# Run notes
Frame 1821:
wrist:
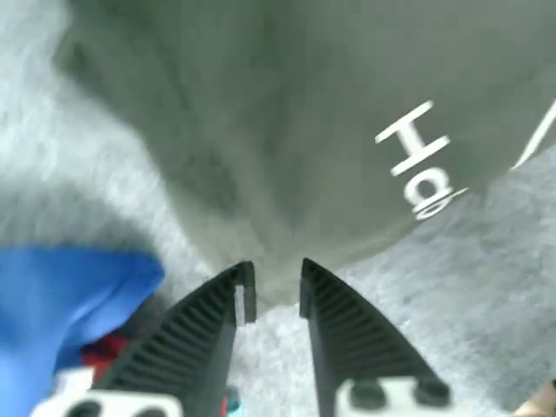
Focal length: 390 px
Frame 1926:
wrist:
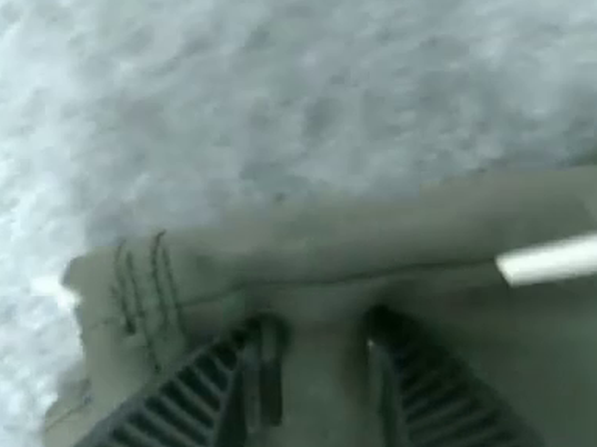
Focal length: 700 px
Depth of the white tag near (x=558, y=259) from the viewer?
Estimated at 11.1 cm.
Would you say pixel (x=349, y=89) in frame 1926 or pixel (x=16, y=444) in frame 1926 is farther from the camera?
Pixel (x=16, y=444) in frame 1926, I'd say.
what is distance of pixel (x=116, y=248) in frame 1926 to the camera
That's 12.4 cm.
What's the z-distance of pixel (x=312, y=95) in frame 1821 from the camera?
Close to 14.7 cm.
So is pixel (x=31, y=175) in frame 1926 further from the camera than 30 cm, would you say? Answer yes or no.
No
